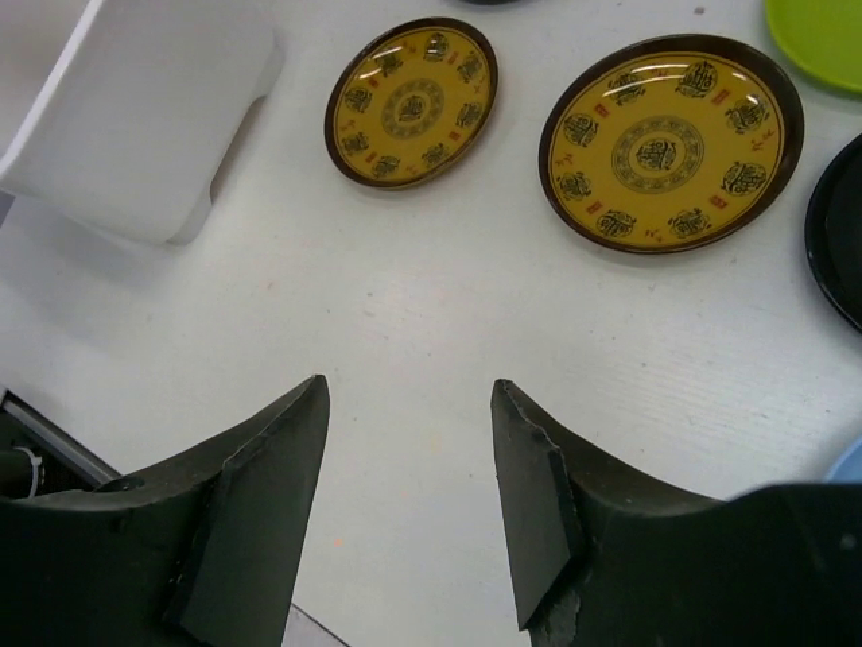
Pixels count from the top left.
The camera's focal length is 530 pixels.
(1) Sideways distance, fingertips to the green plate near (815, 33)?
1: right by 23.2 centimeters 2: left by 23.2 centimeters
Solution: 1
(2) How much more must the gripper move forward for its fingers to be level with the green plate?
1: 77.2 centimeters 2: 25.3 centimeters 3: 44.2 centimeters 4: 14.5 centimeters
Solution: 2
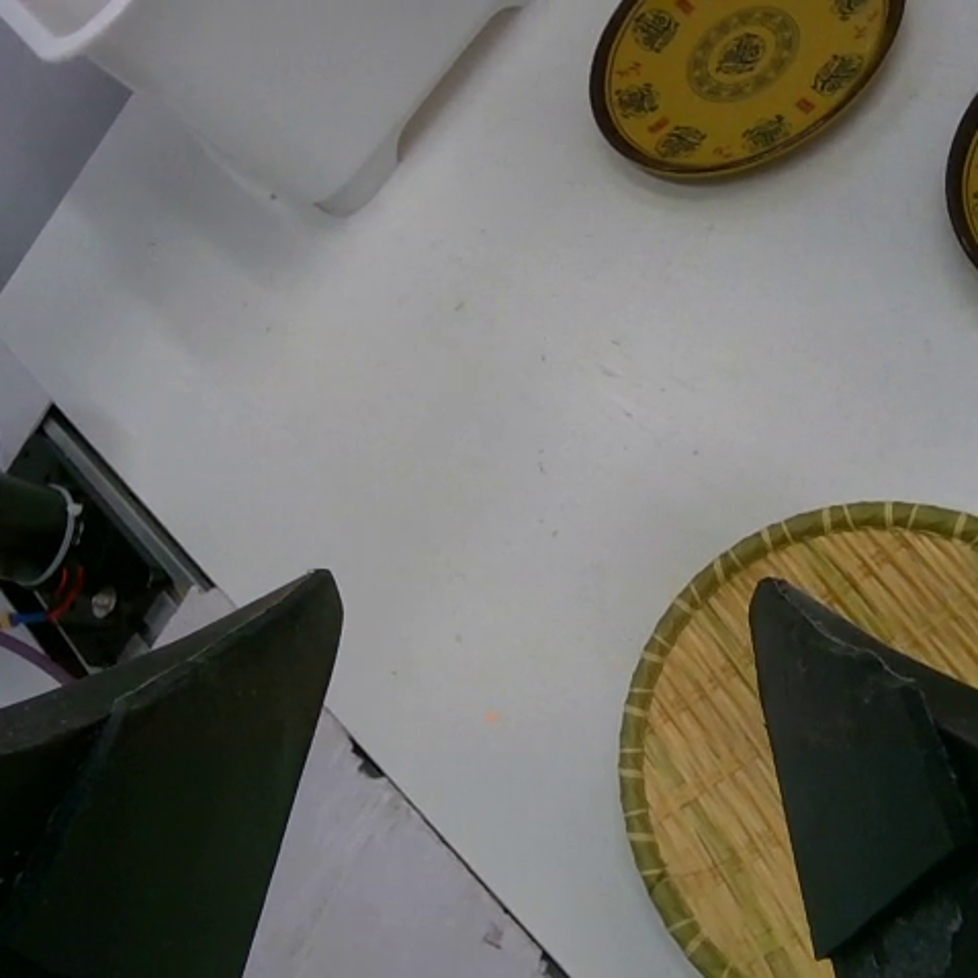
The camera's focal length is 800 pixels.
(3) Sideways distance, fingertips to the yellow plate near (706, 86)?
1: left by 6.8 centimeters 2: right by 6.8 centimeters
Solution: 2
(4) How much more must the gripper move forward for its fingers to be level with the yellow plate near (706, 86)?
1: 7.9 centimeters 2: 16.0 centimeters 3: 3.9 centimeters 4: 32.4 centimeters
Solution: 4
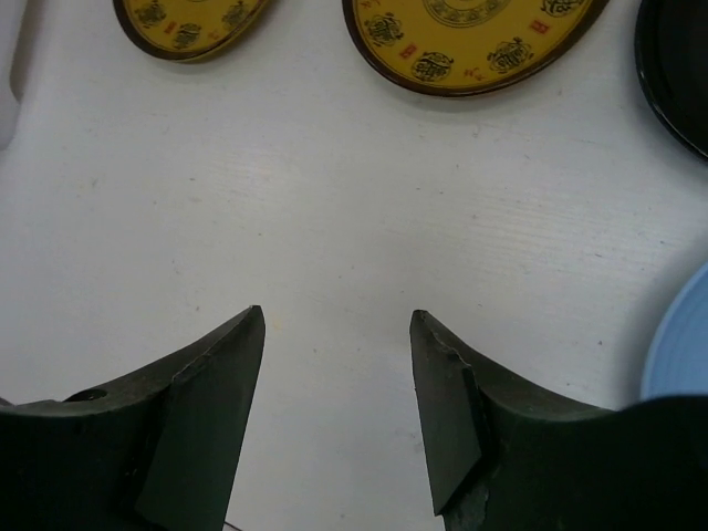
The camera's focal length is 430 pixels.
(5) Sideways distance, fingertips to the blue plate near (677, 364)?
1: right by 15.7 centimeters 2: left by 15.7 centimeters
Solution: 1
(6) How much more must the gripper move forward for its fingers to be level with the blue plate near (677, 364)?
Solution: 1.2 centimeters.
